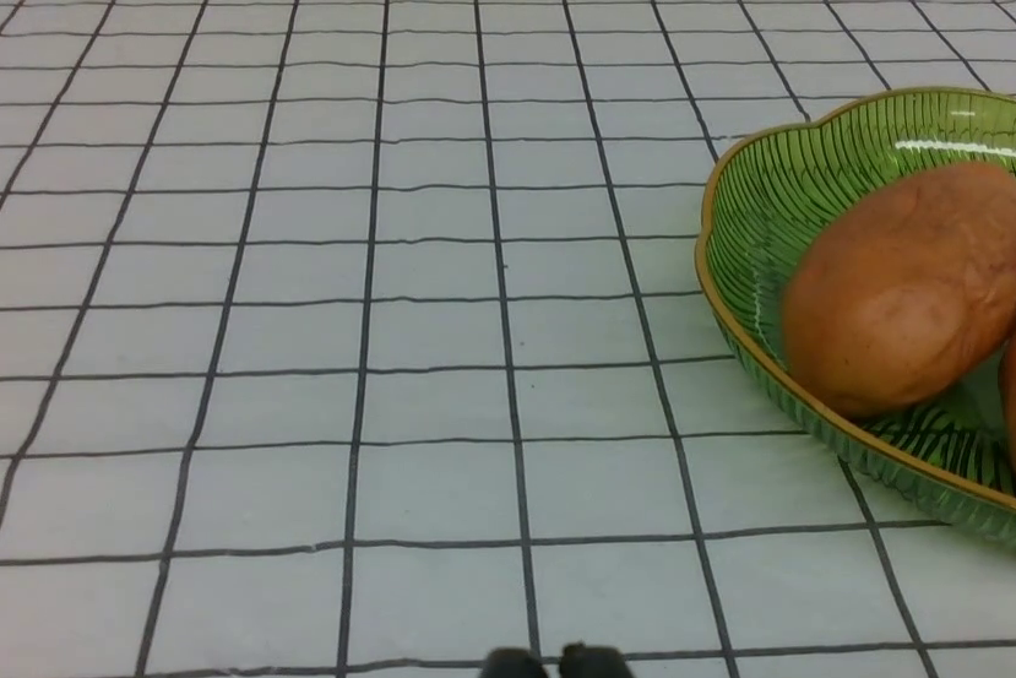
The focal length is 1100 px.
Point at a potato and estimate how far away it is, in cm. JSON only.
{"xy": [916, 283], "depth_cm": 30.3}
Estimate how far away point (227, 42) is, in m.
0.54
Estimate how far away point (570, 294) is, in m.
0.39
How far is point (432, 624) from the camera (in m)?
0.28
